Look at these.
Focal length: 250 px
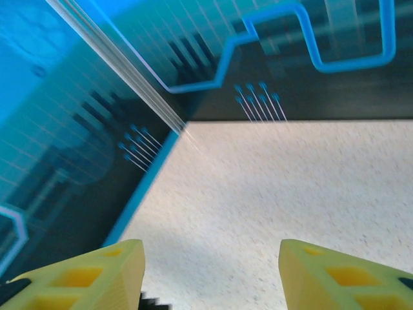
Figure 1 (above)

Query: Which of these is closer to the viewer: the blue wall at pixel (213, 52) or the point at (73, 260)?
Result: the point at (73, 260)
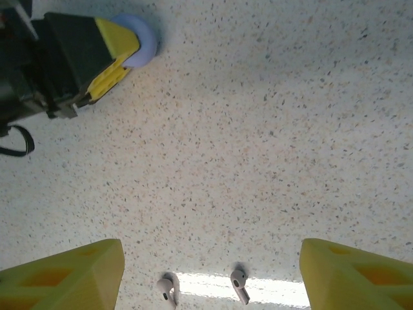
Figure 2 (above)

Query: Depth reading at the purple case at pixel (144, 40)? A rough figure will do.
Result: 9 inches
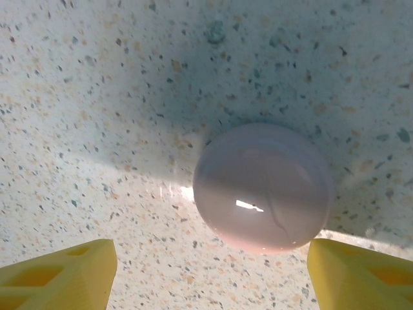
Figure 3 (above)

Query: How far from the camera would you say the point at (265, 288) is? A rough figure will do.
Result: 5 inches
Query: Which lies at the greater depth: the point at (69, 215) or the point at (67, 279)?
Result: the point at (69, 215)
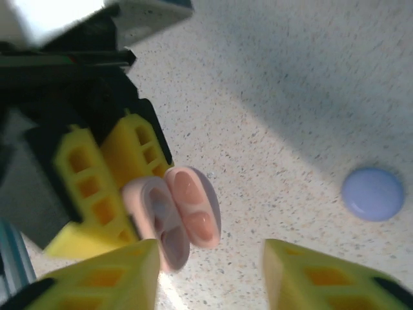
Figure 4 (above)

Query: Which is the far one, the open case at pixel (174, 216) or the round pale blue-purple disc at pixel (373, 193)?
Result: the round pale blue-purple disc
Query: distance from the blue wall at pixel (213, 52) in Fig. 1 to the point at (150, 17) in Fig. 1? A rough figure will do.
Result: 7 inches
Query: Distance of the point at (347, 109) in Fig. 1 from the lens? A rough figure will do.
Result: 22 inches
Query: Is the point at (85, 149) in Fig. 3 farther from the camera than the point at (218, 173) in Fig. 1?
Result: no
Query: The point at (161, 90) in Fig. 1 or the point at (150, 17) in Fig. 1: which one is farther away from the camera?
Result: the point at (161, 90) in Fig. 1
